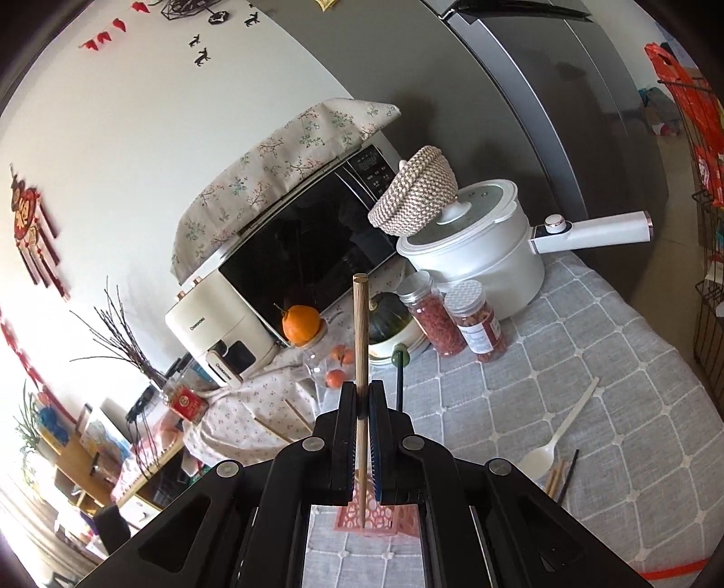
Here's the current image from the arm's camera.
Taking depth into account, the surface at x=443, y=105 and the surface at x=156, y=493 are 158.9 cm apart.
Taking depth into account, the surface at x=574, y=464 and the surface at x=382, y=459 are 27.8 cm apart.
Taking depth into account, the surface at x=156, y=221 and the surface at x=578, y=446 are 116.7 cm apart.
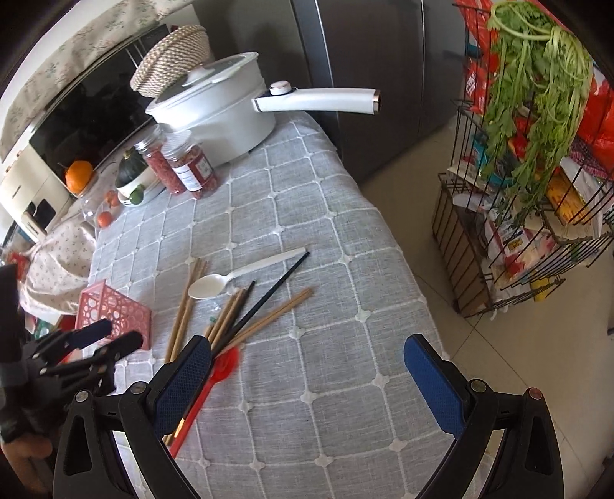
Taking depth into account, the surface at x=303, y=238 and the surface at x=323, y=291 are 7.7 cm apart.
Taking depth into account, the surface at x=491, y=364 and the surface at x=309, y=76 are 80.9 cm apart.
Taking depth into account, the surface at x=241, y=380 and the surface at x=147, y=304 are 20.3 cm apart.
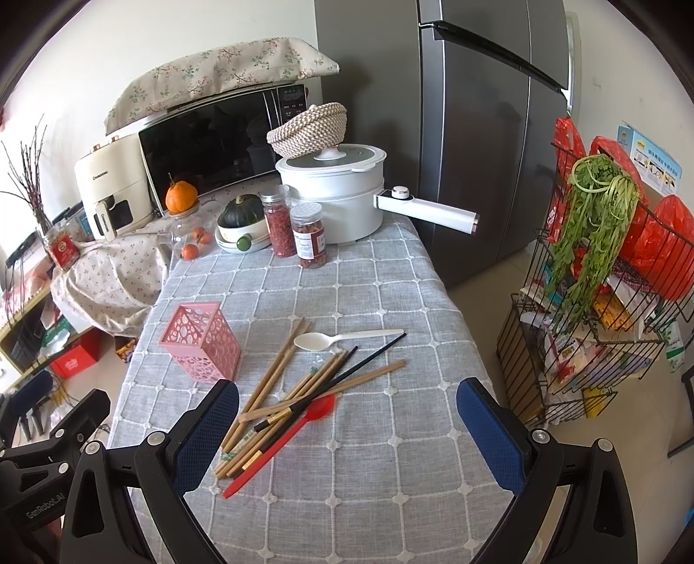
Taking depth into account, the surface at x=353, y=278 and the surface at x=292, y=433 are 29.5 cm apart.
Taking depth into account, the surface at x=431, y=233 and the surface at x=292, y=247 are 35.6 cm apart.
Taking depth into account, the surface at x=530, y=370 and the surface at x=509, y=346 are 14.1 cm apart.
